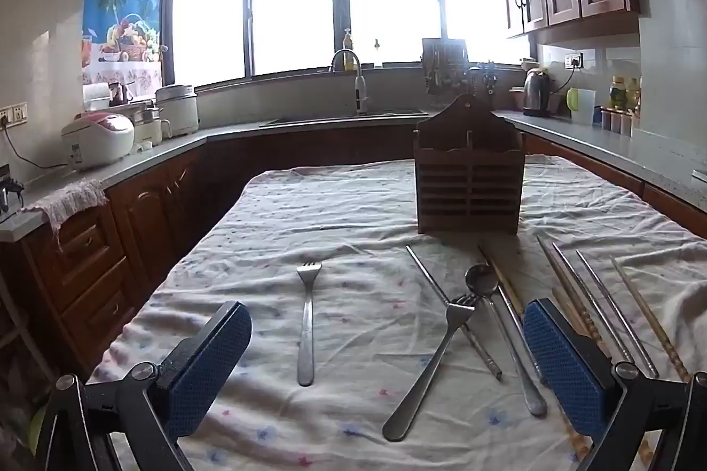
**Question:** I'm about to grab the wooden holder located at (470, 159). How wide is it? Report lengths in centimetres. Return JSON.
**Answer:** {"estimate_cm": 14.3}

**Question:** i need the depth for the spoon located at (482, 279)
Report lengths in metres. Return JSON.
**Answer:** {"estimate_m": 0.315}

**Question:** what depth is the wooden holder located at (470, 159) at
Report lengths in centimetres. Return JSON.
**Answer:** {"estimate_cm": 40.8}

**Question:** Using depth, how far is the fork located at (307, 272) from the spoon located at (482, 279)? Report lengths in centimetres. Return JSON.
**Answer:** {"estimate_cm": 18.5}

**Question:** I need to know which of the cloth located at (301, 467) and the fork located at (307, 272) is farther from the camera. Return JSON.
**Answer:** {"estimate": "fork"}

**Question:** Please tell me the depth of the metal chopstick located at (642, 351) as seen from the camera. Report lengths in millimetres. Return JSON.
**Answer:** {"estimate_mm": 196}

